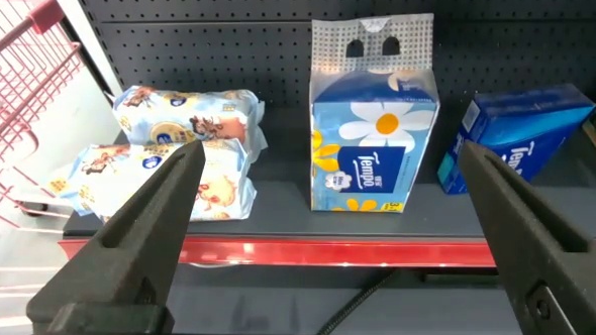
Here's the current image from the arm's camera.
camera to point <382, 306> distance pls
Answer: 76.9 cm
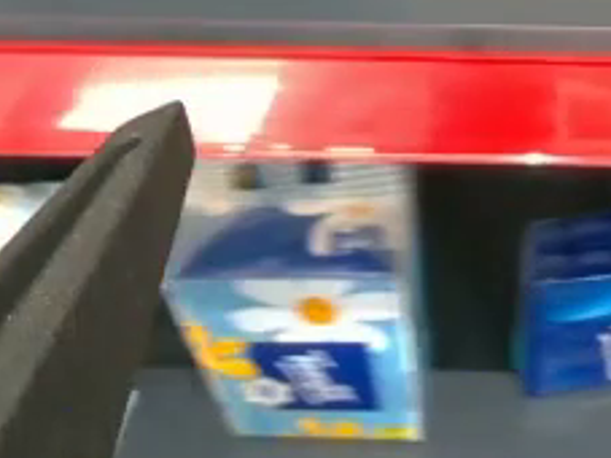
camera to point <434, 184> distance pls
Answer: 77.0 cm
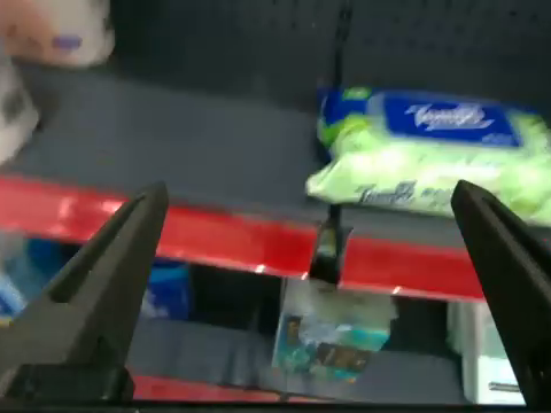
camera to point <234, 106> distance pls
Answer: 35.2 cm
